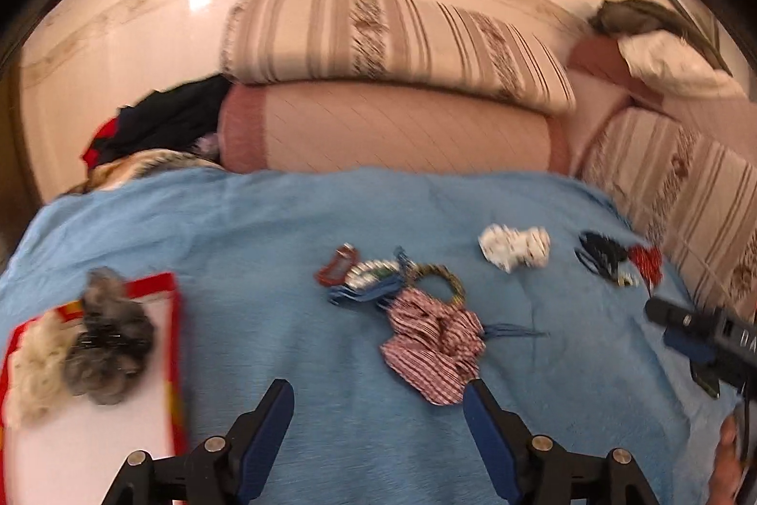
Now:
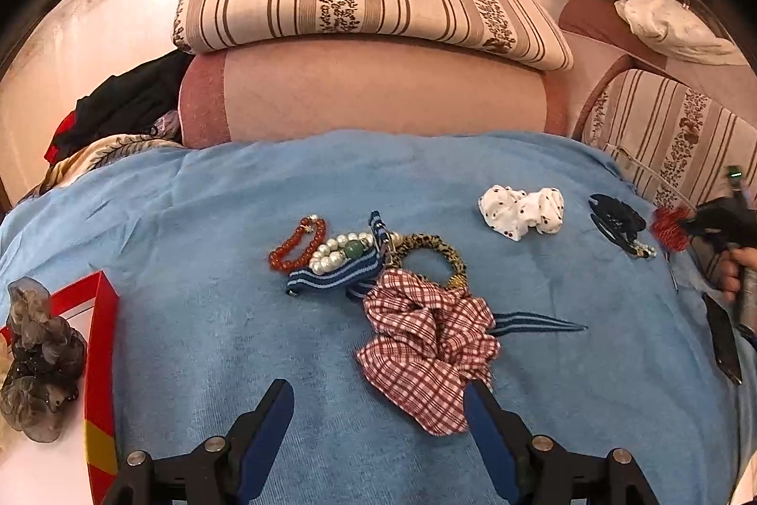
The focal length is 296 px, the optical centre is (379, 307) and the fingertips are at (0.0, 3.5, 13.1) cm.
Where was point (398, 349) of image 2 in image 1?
[412, 343]
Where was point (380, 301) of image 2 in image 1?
[399, 310]
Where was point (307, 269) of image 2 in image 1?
[345, 285]
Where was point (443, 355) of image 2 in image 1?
[443, 349]
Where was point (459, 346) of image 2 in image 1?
[455, 343]
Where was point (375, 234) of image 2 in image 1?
[399, 263]
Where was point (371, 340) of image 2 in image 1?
[392, 337]
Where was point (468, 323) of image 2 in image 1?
[462, 328]
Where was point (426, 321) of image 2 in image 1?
[433, 325]
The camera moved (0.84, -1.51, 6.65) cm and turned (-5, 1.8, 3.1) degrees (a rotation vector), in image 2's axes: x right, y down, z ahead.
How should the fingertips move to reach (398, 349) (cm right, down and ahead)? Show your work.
In image 1: (412, 343)
Lens distortion: small
Corrected for the turn = (412, 343) rotated by (5, -1.8, -3.1) degrees = (404, 315)
Shift in y = 315 - 349 = -34 px
Pixels from centre = 315 - 307 = 8 px
Depth = (focal length * move down - pixels from centre * move ahead) / shift = (296 * (-1.51) - 8 * 6.65) / (-34) = (-446.96 - 53.2) / (-34) = -500.16 / (-34) = 14.7 cm
Right of the camera = (x - centre x) * depth / focal length = (398 - 379) * 14.7 / 296 = 0.9 cm
Down from the camera = (y - centre y) * depth / focal length = (349 - 307) * 14.7 / 296 = 2.1 cm
Offset = (right, down, depth) - fingertips = (0.9, 2.1, 14.7) - (0.0, 3.5, 13.1) = (0.9, -1.4, 1.6) cm
Between the fingers? no
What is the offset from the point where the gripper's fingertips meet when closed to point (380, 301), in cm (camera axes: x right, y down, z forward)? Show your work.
In image 1: (399, 310)
Lens distortion: small
Corrected for the turn = (399, 310) rotated by (5, -1.8, -3.1) degrees = (389, 283)
Shift in y = 283 - 301 = -18 px
Pixels from centre = 283 - 307 = -24 px
Depth = (focal length * move down - pixels from centre * move ahead) / shift = (296 * (-1.51) - (-24) * 6.65) / (-18) = (-446.96 - (-159.6)) / (-18) = -287.36 / (-18) = 16.0 cm
Right of the camera = (x - centre x) * depth / focal length = (380 - 379) * 16.0 / 296 = 0.1 cm
Down from the camera = (y - centre y) * depth / focal length = (301 - 307) * 16.0 / 296 = -0.3 cm
Offset = (right, down, depth) - fingertips = (0.1, -0.3, 16.0) - (0.0, 3.5, 13.1) = (0.1, -3.8, 2.9) cm
Between the fingers? no
